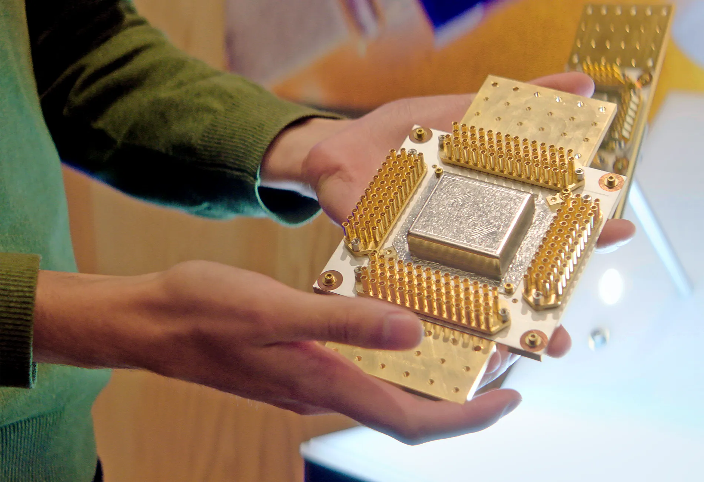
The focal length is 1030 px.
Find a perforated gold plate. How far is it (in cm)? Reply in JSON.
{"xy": [429, 362], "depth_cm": 47.5}
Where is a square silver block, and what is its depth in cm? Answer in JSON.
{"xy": [471, 225], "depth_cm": 48.6}
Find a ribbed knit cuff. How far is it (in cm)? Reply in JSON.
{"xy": [251, 147], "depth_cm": 56.7}
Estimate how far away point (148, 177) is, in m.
0.592
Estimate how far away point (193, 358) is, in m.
0.454
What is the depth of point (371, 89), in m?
0.820
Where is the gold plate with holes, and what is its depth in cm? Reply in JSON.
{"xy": [621, 74], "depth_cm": 60.1}
